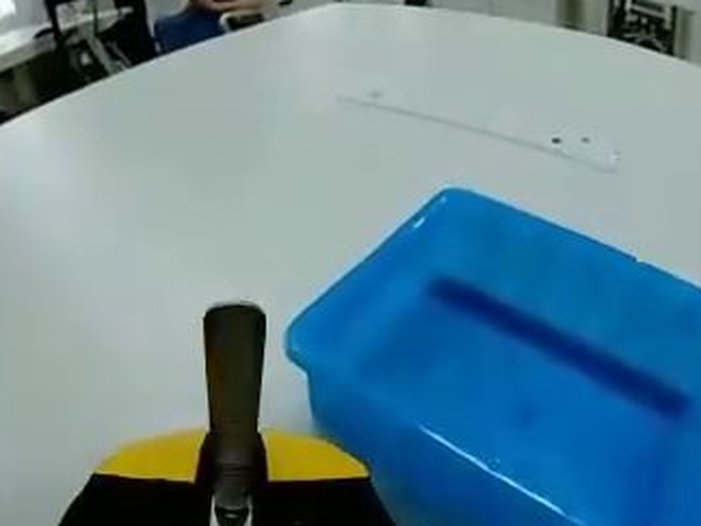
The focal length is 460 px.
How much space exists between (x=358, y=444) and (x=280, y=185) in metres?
0.23

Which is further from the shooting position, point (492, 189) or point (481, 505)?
point (492, 189)

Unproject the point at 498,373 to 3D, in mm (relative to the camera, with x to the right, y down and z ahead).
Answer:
(73, 53, 208)

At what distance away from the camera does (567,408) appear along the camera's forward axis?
0.623ft

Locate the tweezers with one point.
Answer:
[232,382]

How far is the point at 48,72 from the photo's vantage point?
170.5cm

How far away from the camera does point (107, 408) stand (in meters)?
0.20

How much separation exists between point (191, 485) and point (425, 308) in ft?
0.58

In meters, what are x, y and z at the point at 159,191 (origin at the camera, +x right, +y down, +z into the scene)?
(-0.158, -0.058, 0.352)

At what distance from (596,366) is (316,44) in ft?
2.17

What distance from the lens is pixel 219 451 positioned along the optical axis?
0.09 meters

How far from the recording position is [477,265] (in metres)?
0.23

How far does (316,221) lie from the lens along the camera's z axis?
1.030 ft

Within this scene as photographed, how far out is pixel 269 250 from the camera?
0.954 feet

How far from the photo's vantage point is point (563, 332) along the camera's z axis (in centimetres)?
21.4

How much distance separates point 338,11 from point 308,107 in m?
0.59

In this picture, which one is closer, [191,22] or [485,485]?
[485,485]

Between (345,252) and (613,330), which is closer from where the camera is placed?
(613,330)
